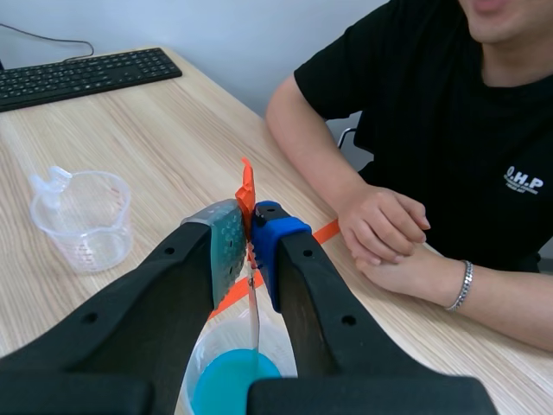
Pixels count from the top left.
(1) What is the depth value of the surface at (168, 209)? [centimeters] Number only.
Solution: 47.0
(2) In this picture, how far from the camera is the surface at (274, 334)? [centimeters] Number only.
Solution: 36.6
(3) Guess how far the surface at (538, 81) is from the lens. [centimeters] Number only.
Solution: 40.7
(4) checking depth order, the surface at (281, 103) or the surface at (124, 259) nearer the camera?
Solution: surface at (124, 259)
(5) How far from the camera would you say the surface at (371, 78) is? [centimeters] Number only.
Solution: 54.0
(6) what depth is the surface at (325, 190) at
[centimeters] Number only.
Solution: 50.2
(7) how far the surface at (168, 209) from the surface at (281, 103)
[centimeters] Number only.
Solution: 26.7
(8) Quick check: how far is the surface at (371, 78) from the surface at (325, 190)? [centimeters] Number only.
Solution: 20.3
